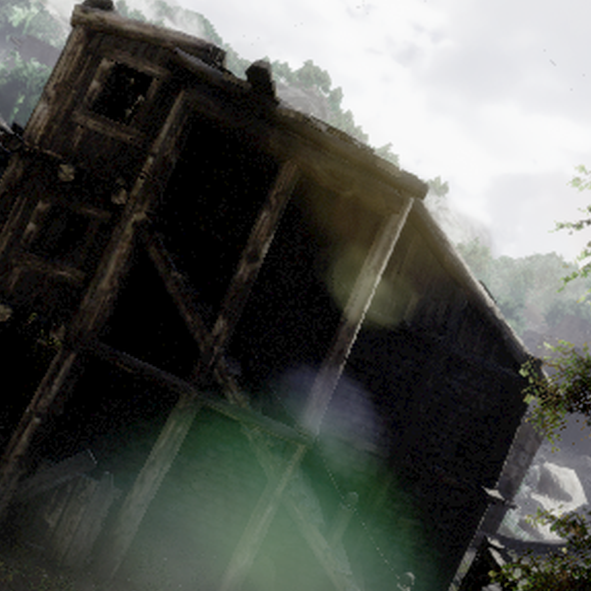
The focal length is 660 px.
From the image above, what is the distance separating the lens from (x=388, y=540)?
610 inches

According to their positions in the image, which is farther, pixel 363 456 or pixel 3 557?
pixel 363 456

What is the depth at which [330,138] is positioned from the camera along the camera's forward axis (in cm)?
1260

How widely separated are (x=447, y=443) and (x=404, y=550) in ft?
9.40

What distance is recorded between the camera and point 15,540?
12.9 metres

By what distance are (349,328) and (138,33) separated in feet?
21.7

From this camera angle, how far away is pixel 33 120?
41.4ft

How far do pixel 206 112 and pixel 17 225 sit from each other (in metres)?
4.05

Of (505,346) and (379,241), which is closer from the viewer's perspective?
(379,241)

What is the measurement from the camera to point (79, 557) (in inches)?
504

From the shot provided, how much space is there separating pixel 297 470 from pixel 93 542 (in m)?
4.17

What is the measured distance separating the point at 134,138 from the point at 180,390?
15.6 ft

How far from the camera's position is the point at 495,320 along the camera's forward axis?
15344 mm

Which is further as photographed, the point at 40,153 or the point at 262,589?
the point at 262,589

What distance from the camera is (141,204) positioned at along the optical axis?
41.4ft

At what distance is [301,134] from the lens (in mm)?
12631

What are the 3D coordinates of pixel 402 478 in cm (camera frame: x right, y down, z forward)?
(262, 446, 1545)

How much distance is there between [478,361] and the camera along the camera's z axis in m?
15.4

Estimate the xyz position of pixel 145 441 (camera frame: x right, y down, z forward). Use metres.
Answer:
(-3.34, 3.36, 15.04)

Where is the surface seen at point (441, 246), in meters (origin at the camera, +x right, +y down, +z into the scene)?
(3.43, -1.10, 15.14)

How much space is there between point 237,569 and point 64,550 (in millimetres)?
3345
